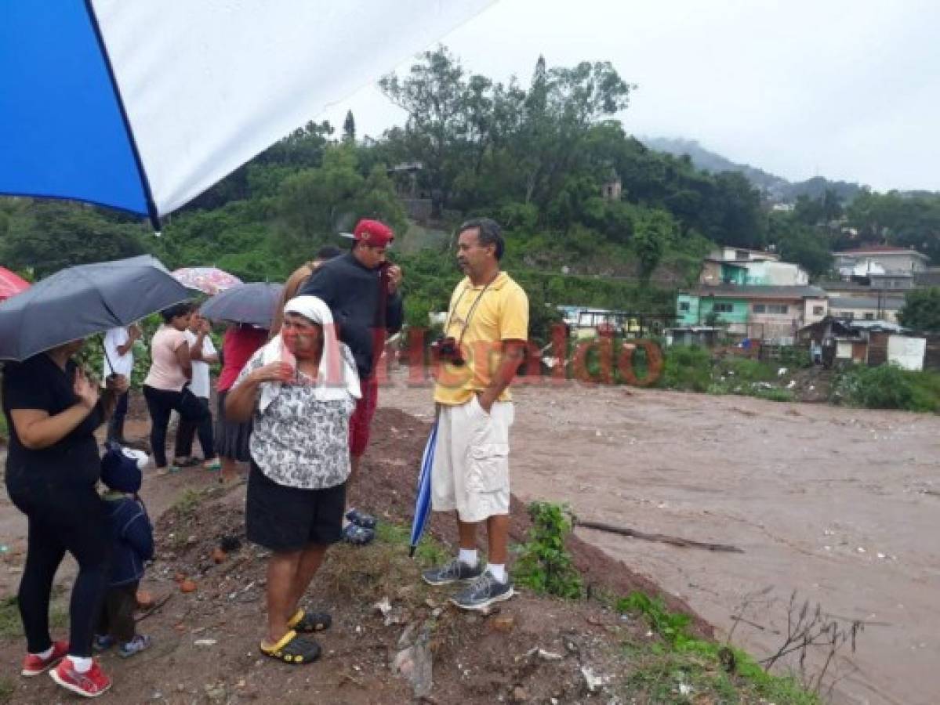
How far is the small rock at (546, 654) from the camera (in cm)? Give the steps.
Opposite edges: (529, 650), (561, 659)
Physical size ≈ 12.3 cm
Size in the image = √((561 − 529)² + (659 − 650)²) = 33 px
Focal length ≈ 740 px
Distance = focal length × physical size ÷ size in the image = 740 × 12.3 ÷ 33 = 275.8 cm
